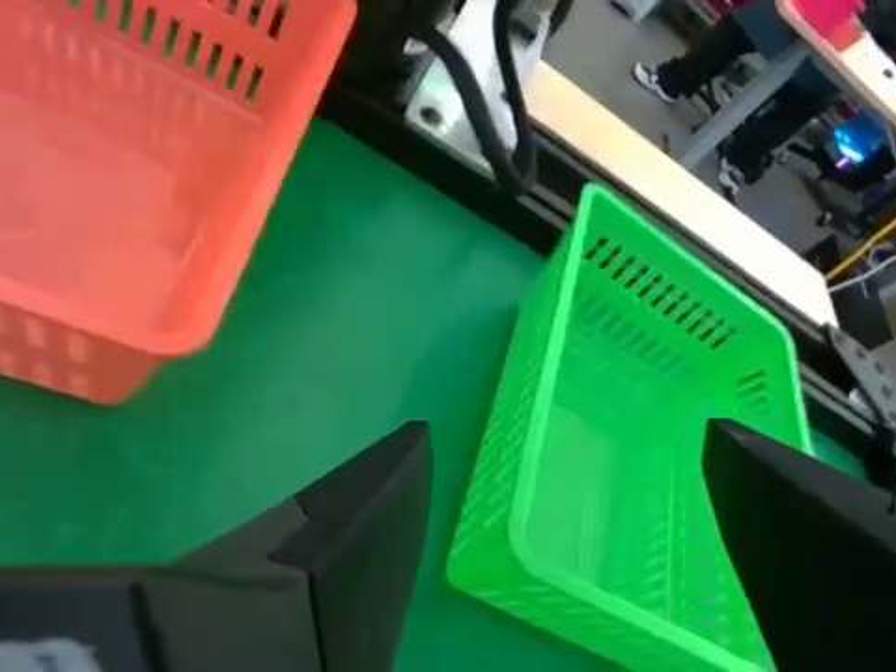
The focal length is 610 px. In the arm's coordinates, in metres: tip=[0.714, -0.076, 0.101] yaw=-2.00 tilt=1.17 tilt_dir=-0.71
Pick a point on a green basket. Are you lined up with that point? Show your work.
Green basket: at (648, 353)
Going straight down, the gripper lands at: (378, 581)
Gap right in the image ~ 0.103 m
Gap up in the image ~ 0.115 m
Image right, in the arm's axes = (cos(yaw), sin(yaw)) = (cos(-2.00), sin(-2.00)) = (-0.416, -0.909)
Image up, in the arm's axes = (-sin(yaw), cos(yaw)) = (0.909, -0.416)
Move = gap right * image right + gap up * image up = 0.103 * (-0.416, -0.909) + 0.115 * (0.909, -0.416) = (0.062, -0.141) m
New position = tip + move = (0.714, -0.076) + (0.062, -0.141) = (0.776, -0.217) m
Distance to move = sqrt(0.062**2 + (-0.141)**2) = 0.154 m
Lined up (within 0.02 m)? 0.154 >= 0.02, so no
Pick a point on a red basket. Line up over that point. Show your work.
Red basket: at (109, 112)
Going straight down, the gripper lands at: (378, 581)
Gap right in the image ~ -0.114 m
Gap up in the image ~ 0.118 m
Image right, in the arm's axes = (cos(yaw), sin(yaw)) = (cos(-2.00), sin(-2.00)) = (-0.416, -0.909)
Image up, in the arm's axes = (-sin(yaw), cos(yaw)) = (0.909, -0.416)
Move = gap right * image right + gap up * image up = -0.114 * (-0.416, -0.909) + 0.118 * (0.909, -0.416) = (0.155, 0.055) m
New position = tip + move = (0.714, -0.076) + (0.155, 0.055) = (0.869, -0.021) m
Distance to move = sqrt(0.155**2 + 0.055**2) = 0.164 m
Lined up before moving (within 0.02 m)? 0.164 >= 0.02, so no
